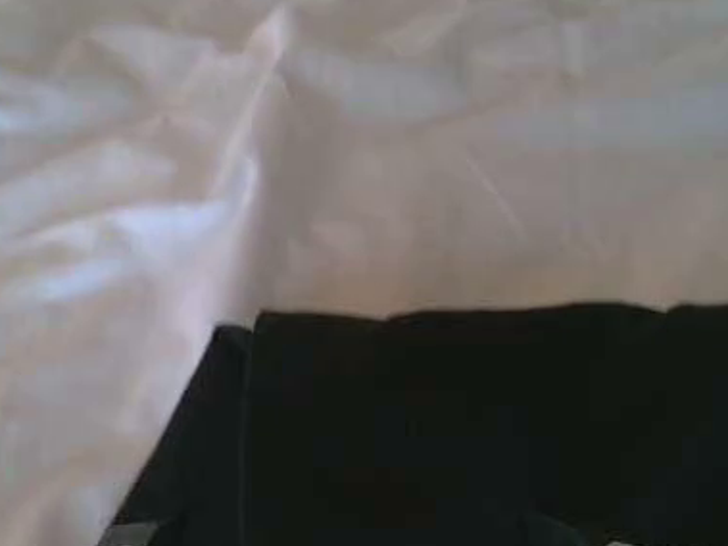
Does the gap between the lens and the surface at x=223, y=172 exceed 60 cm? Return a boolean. False
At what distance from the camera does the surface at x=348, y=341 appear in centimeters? Its depth is about 24.0 cm.
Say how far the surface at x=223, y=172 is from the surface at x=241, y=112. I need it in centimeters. Just about 6.1 cm.
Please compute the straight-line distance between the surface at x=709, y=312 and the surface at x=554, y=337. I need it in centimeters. It comes to 5.2 cm.
